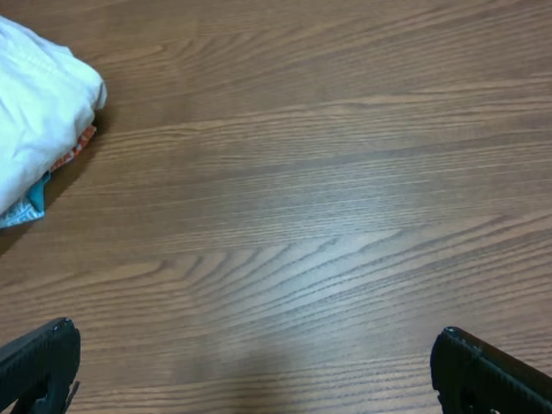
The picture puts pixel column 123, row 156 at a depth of 42.4 centimetres.
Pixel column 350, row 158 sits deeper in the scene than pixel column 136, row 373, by 7.0 centimetres.
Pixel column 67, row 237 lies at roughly 39.4 centimetres from the camera.
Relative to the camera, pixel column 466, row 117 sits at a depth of 43.5 centimetres.
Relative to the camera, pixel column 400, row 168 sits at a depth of 41.5 centimetres.
